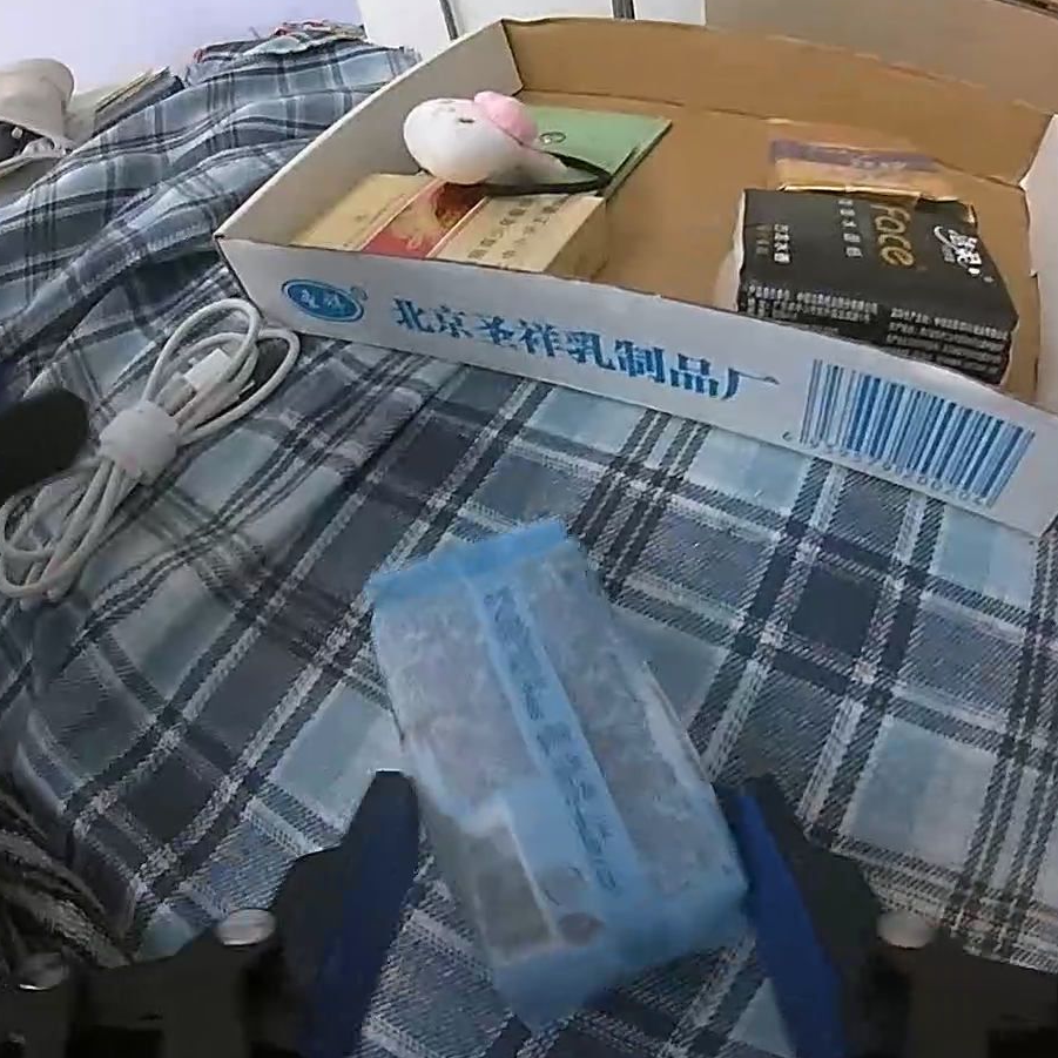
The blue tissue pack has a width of 4.2 cm.
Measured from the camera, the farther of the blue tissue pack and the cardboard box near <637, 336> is the cardboard box.
